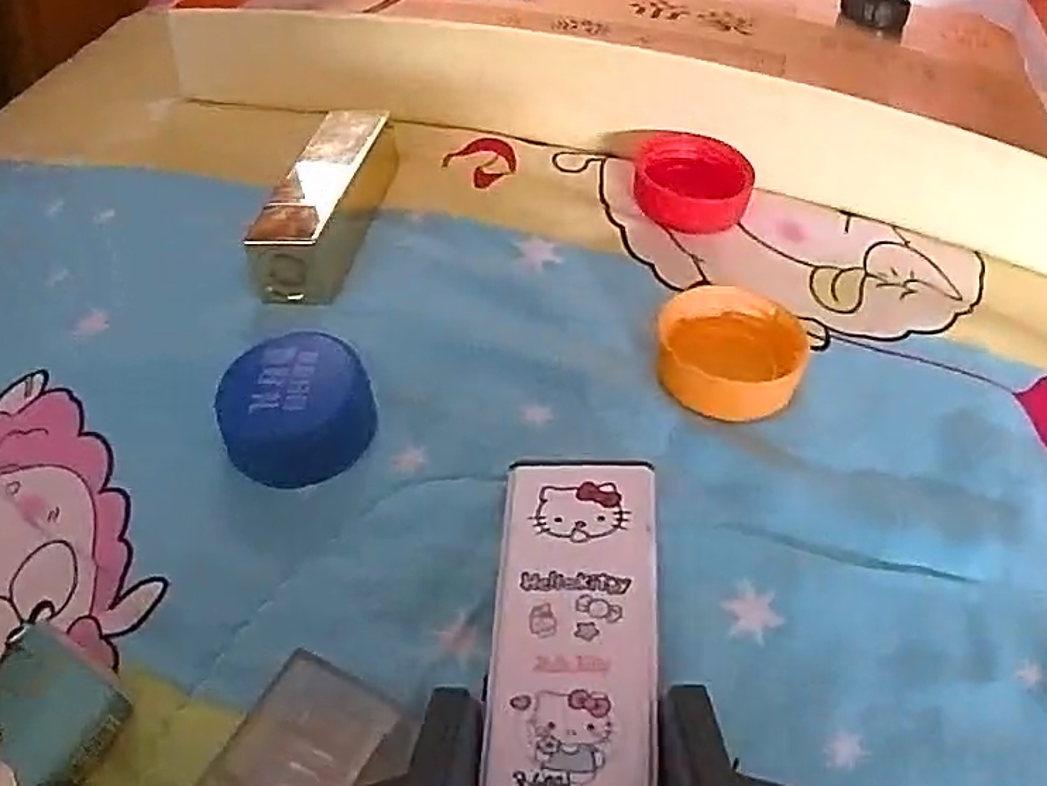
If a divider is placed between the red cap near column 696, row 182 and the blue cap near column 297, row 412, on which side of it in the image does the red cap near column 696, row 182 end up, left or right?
right
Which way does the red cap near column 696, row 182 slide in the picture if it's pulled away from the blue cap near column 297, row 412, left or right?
right
